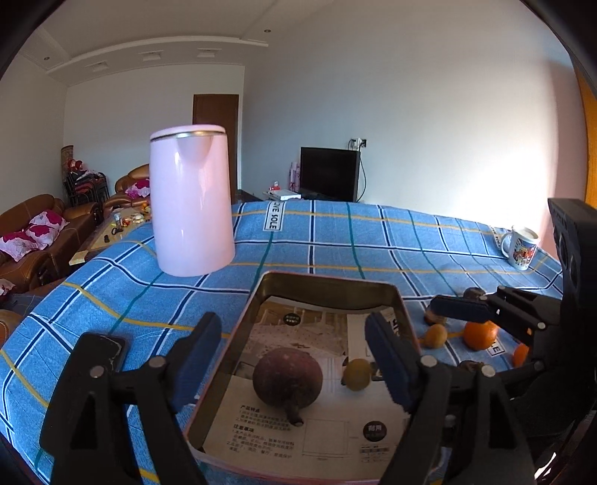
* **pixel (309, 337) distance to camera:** 0.7 ft
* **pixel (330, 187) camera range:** 6.2 ft
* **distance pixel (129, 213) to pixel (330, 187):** 6.1 ft
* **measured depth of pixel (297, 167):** 7.8 ft
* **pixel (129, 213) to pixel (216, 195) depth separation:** 4.6 ft
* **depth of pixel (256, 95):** 10.1 ft
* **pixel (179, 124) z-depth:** 10.6 ft
